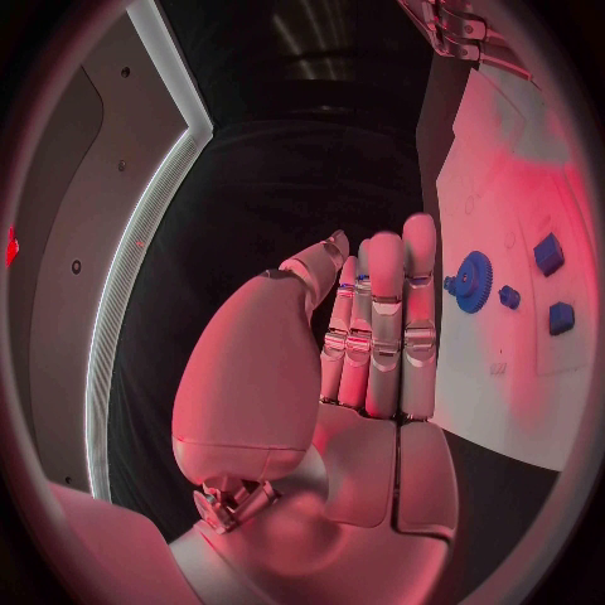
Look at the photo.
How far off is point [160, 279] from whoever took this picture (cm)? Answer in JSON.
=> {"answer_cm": 90.6}
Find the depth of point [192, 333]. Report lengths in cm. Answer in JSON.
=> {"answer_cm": 77.2}
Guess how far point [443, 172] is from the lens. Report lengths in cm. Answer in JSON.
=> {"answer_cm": 24.9}
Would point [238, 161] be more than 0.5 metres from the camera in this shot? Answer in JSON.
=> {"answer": true}
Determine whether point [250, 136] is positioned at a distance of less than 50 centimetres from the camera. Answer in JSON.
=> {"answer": false}
